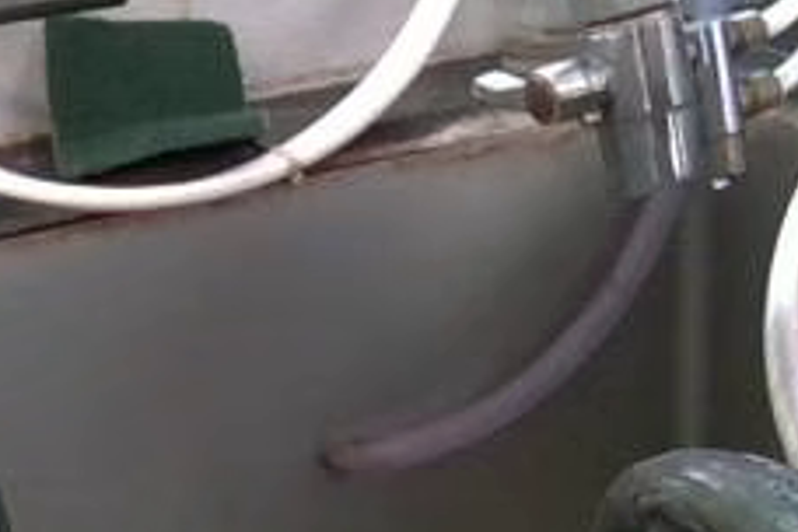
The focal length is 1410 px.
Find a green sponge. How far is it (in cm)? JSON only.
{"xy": [138, 89], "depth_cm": 43.6}
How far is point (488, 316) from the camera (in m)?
0.454
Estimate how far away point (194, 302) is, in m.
0.424
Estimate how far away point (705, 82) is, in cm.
32.4
